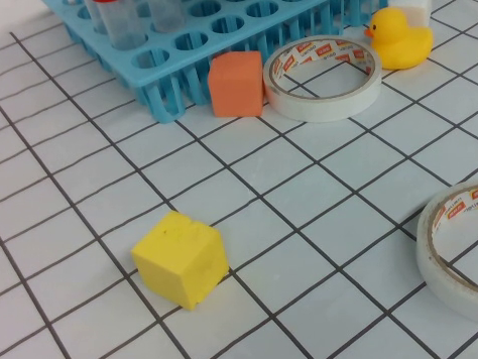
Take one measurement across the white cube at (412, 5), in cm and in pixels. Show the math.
Real size ≈ 3.5 cm
Opposite edges: (388, 5), (431, 5)
Size in the image = 431 − 388 = 43 px
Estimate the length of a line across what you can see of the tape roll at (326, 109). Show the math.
Real size ≈ 8.7 cm
Opposite edges: (264, 79), (380, 79)
Size in the image = 380 − 264 = 116 px
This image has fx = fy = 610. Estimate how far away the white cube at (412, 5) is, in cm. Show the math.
Distance from the camera = focal length × real size / size in the image = 610 × 3.5 / 43 = 49.7 cm
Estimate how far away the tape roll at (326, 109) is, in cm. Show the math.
Distance from the camera = focal length × real size / size in the image = 610 × 8.7 / 116 = 45.8 cm
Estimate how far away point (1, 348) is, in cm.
32.7
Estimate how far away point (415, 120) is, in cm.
44.4
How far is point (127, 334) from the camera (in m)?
0.328
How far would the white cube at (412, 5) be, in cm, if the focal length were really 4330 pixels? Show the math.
Distance from the camera = focal length × real size / size in the image = 4330 × 3.5 / 43 = 352.4 cm
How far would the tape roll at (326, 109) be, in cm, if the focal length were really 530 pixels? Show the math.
Distance from the camera = focal length × real size / size in the image = 530 × 8.7 / 116 = 39.8 cm
